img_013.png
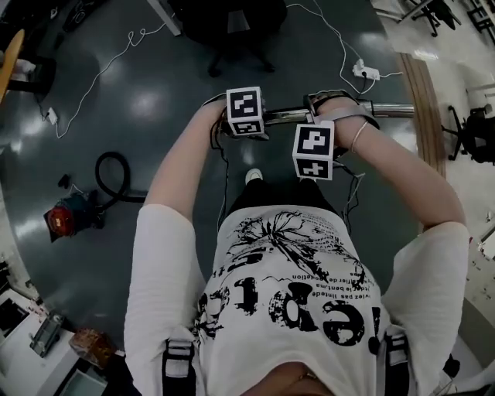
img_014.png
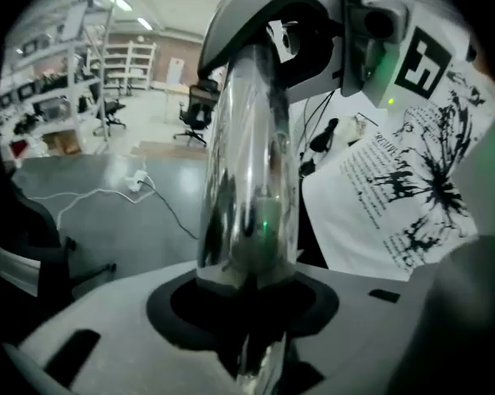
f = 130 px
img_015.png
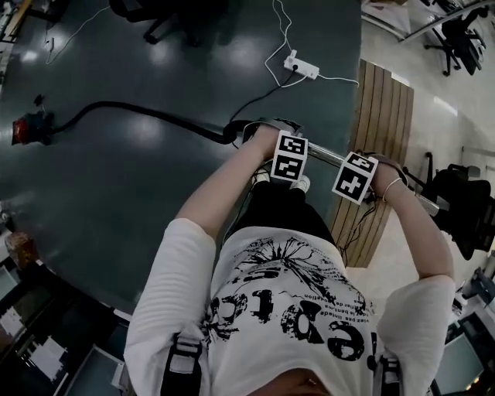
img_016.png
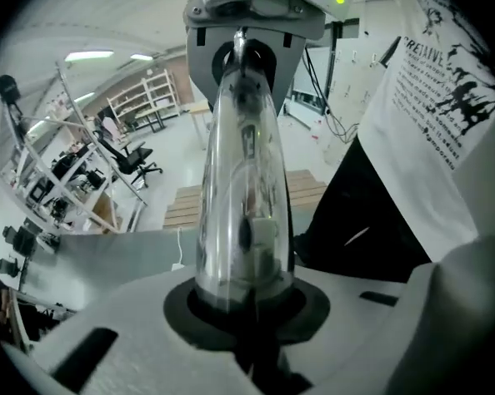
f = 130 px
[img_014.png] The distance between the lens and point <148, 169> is 1066mm.
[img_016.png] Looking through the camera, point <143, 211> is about 1454mm away.
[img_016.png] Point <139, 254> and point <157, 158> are 2273mm apart.
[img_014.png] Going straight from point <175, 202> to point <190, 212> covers 168mm.
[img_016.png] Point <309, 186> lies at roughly 1327mm from the camera.
